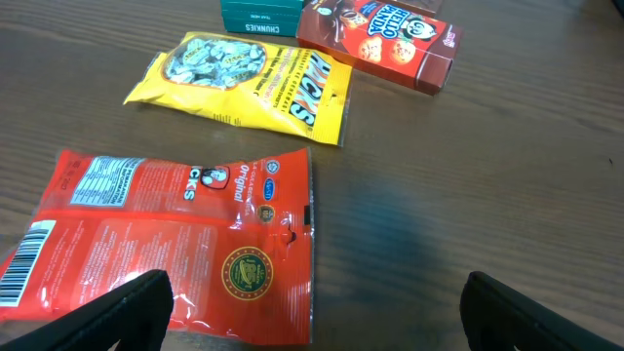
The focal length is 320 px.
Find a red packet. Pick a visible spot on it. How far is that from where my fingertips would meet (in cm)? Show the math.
Where the fingertips would meet: at (311, 288), depth ~ 9.5 cm
Red packet: at (175, 243), depth ~ 16.3 cm
Forward = object depth - fingertip depth = 16.3 - 9.5 = 6.8 cm
Right of the fingertips ~ -7.1 cm
Down from the fingertips ~ 0.1 cm
Total distance = sqrt(forward**2 + right**2 + down**2) = sqrt(6.8**2 + (-7.1)**2 + 0.1**2) = 9.8 cm
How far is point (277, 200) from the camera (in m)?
0.18
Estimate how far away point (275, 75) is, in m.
0.26
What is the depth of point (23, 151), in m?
0.23
